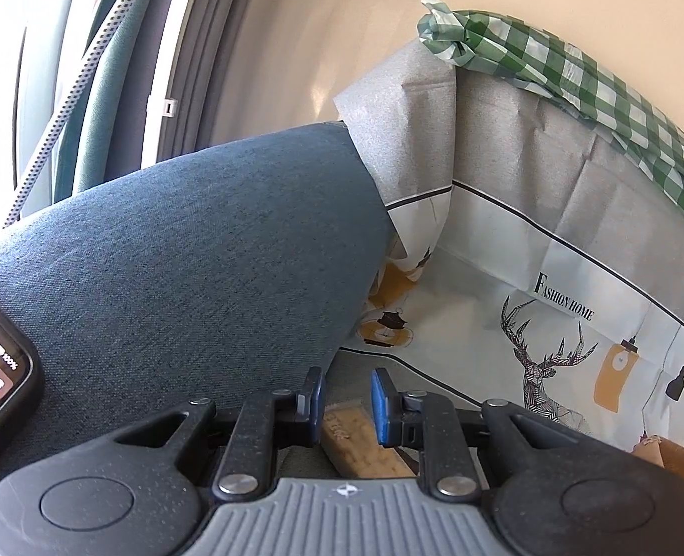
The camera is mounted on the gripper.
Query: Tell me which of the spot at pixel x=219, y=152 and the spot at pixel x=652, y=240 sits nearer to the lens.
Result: The spot at pixel x=219, y=152
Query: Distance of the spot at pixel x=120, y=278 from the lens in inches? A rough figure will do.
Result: 5 in
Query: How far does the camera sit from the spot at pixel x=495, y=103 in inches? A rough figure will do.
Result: 17 in
